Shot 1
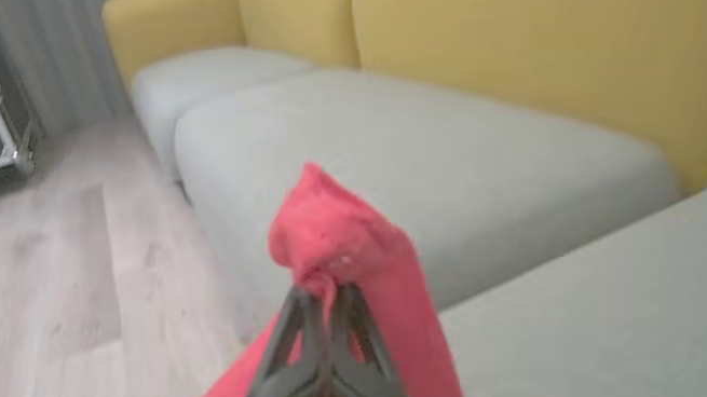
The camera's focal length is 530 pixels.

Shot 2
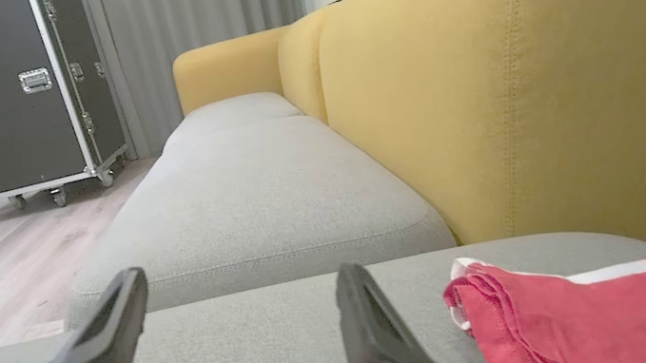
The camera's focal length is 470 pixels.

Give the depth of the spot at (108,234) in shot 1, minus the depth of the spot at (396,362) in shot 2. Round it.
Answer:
5 feet
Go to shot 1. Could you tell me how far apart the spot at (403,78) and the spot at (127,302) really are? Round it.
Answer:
3 feet
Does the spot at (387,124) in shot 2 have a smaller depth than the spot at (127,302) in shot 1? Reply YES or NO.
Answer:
YES
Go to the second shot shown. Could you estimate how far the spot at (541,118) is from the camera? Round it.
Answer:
2 feet
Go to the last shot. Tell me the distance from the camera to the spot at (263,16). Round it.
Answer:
12 feet
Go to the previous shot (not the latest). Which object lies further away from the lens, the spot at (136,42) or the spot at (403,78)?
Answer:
the spot at (136,42)
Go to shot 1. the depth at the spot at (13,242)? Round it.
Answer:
6 feet
